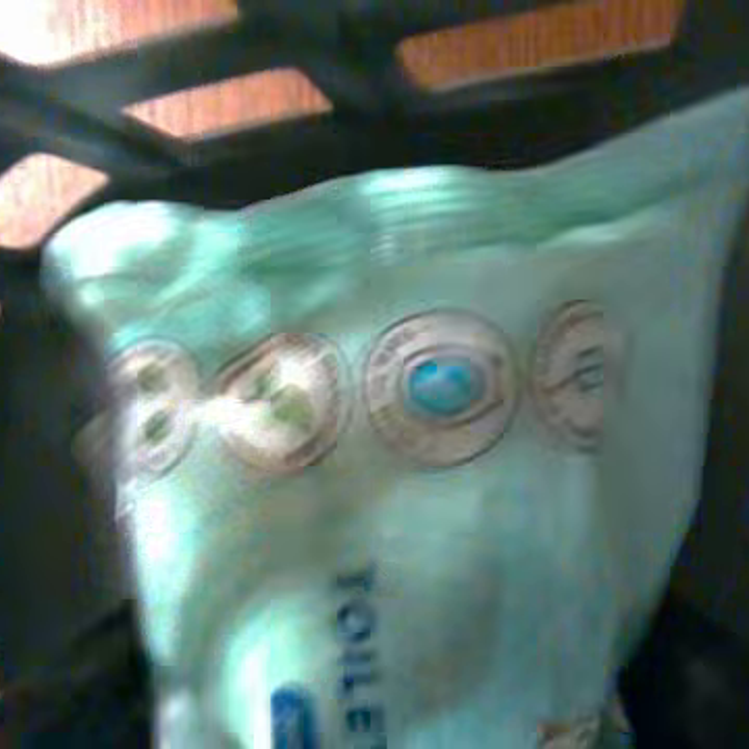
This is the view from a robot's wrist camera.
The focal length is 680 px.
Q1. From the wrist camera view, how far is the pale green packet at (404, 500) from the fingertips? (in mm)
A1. 32

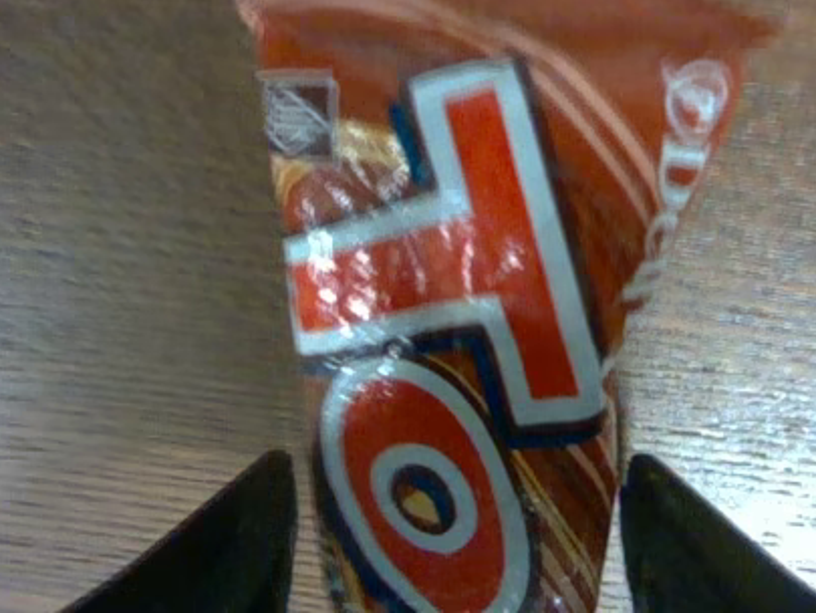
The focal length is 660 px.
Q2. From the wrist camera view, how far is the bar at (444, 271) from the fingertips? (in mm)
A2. 41

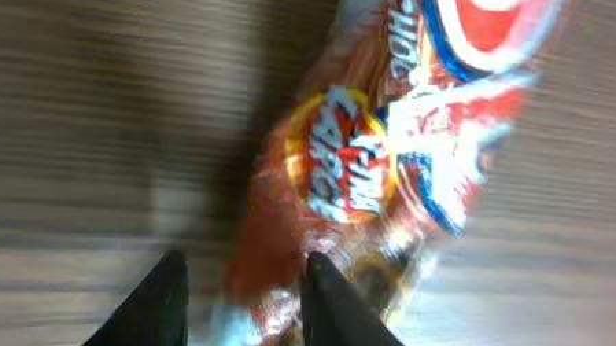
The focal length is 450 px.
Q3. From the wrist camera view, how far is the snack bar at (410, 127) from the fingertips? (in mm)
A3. 50

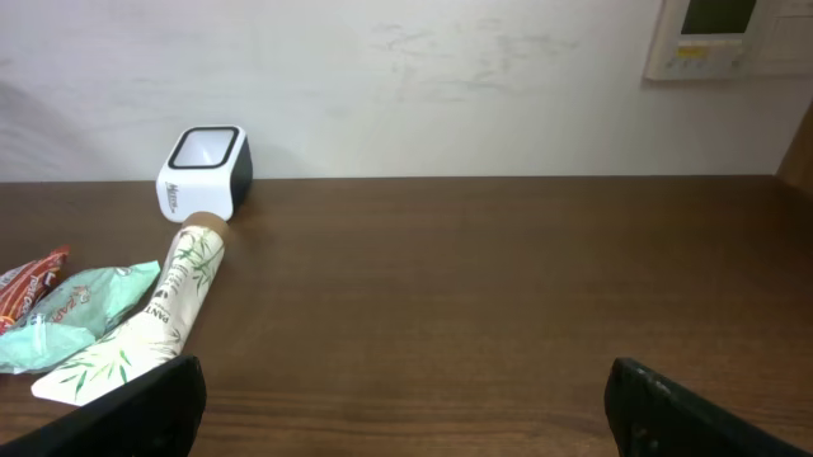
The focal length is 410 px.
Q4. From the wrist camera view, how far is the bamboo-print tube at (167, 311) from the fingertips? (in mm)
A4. 283

